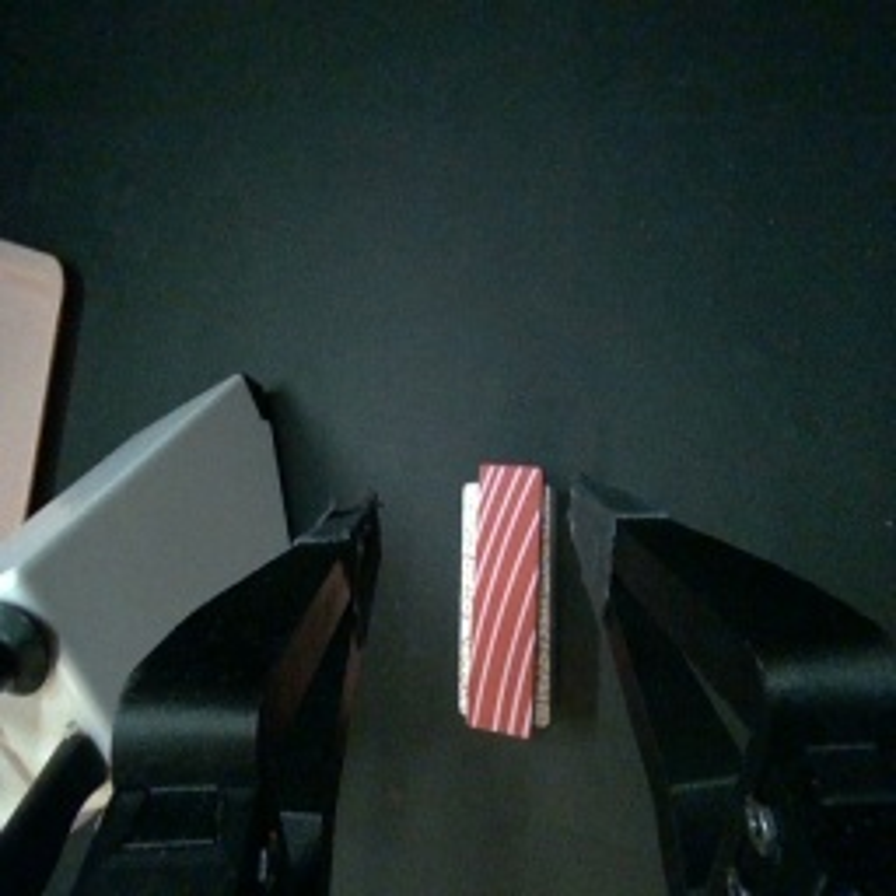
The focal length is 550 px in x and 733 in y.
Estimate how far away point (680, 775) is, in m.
0.101
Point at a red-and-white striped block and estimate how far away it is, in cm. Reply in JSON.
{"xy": [516, 596], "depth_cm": 18.8}
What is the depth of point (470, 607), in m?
0.197
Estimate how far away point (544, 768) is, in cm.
20.8
